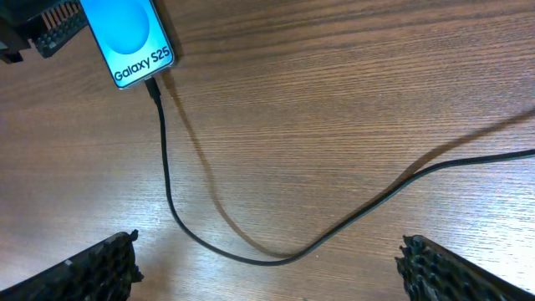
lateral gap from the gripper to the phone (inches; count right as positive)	-5.0
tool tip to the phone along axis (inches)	7.8
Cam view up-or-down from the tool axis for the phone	up
